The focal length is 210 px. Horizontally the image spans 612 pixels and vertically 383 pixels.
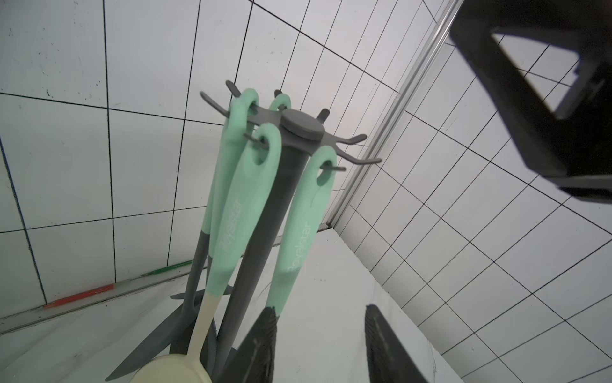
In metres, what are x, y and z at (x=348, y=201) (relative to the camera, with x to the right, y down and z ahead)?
(0.110, 0.029, 0.731)

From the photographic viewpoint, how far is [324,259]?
0.620m

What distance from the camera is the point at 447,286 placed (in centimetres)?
55.0

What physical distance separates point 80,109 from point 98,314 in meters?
0.281

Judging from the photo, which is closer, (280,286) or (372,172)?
(280,286)

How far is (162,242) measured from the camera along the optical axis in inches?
16.11

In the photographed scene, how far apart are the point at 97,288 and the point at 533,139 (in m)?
0.576

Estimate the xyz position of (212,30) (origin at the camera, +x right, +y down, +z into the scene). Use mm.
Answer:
(-128, -186, 264)

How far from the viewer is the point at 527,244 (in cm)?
44.1

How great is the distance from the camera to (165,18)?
23.3 cm

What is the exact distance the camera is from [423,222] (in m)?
0.577

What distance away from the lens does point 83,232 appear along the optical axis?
31.4cm

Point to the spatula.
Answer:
(297, 239)

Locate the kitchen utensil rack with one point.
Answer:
(281, 198)

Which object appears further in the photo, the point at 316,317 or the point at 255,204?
the point at 316,317

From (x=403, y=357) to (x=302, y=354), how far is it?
42.1 cm

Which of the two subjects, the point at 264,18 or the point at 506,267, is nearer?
the point at 264,18

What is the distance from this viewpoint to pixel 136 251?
384 mm

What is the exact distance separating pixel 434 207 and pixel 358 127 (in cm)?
27.7
